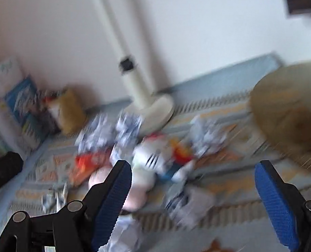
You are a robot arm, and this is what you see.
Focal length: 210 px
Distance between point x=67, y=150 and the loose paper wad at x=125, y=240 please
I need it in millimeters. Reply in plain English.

About 368 mm, straight-line.

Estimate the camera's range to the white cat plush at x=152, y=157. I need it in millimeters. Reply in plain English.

I'd say 303 mm.

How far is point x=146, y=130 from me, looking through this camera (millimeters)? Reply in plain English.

437 mm, roughly.

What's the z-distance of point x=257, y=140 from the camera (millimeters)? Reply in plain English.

It's about 310 mm away.

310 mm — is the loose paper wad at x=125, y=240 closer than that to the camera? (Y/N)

Y

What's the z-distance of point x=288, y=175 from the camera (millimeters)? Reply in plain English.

It's about 236 mm away.

